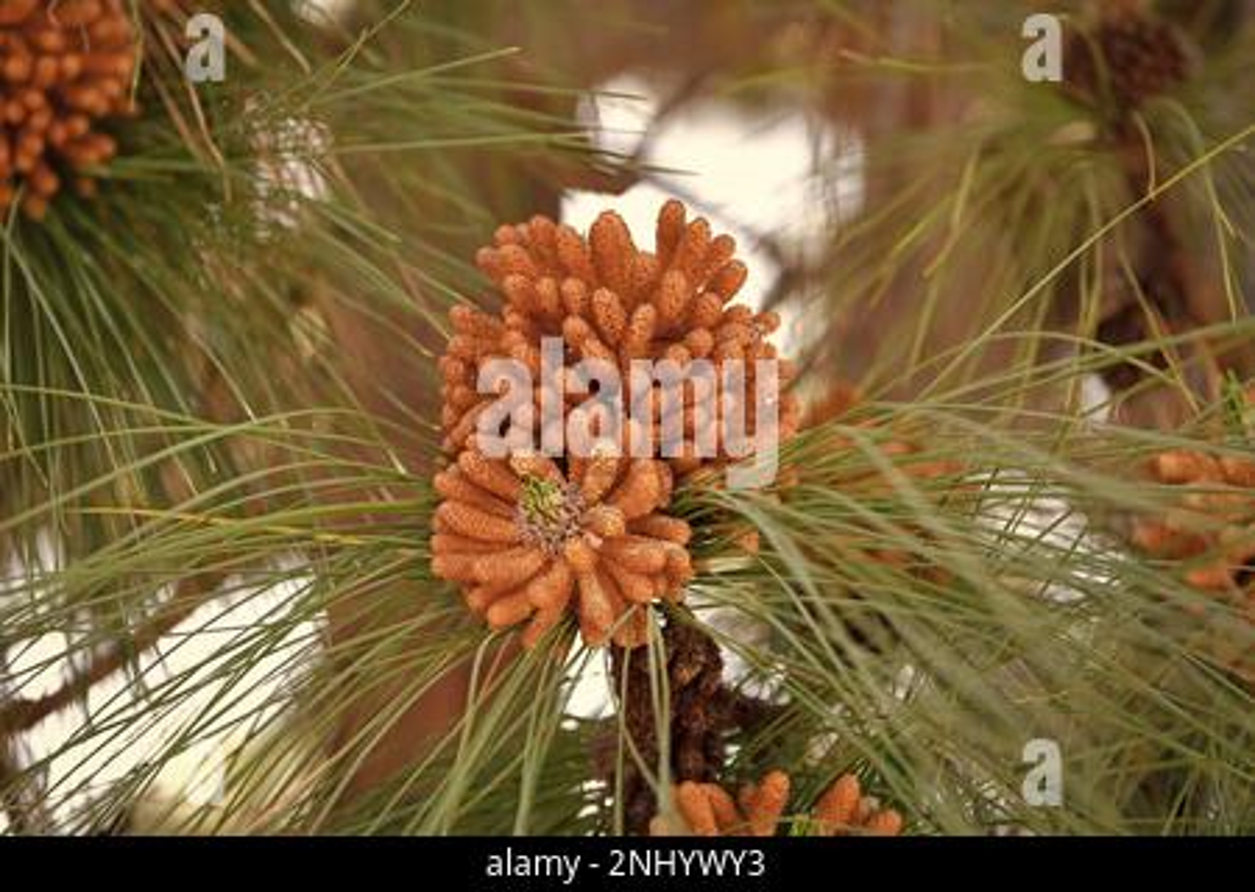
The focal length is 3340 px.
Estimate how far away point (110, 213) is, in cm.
94.9
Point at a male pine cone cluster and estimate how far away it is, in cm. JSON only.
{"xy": [612, 491], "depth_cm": 75.4}
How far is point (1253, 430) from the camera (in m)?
0.788
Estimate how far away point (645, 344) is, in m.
0.762
